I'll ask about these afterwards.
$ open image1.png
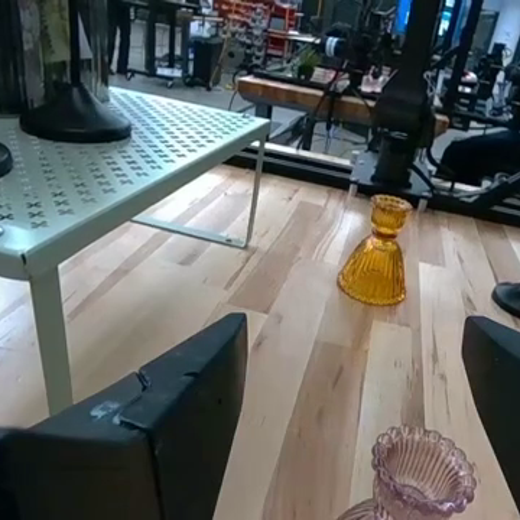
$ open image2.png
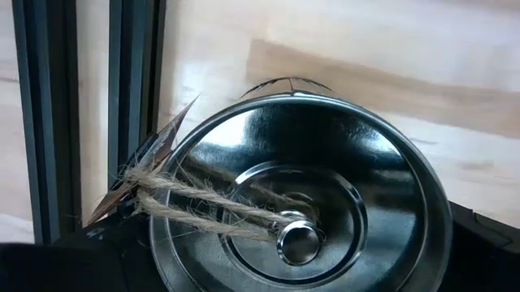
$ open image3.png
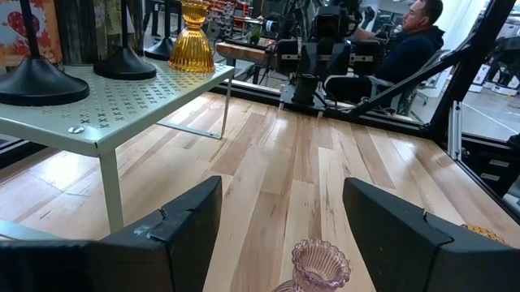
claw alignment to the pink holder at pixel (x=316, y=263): Right: 2.8cm / down: 8.5cm.
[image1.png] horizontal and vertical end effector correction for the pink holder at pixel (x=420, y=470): Right: 3.0cm / down: 8.5cm.
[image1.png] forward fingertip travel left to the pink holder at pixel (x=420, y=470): 5.1cm.
